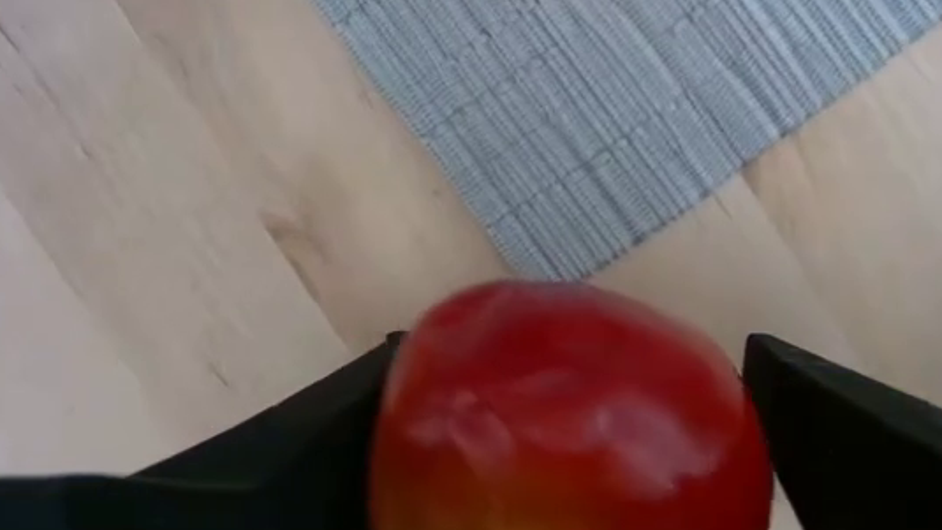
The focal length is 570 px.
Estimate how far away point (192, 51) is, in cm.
11.9
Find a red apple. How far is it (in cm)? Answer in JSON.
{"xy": [569, 455], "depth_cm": 6.6}
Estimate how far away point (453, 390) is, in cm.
7.1
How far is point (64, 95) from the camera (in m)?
0.122
